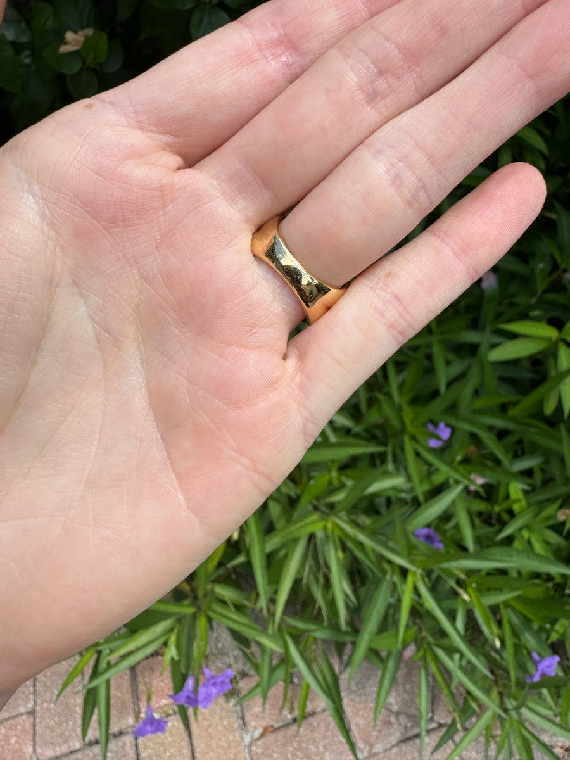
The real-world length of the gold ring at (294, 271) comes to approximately 2.0 centimeters.
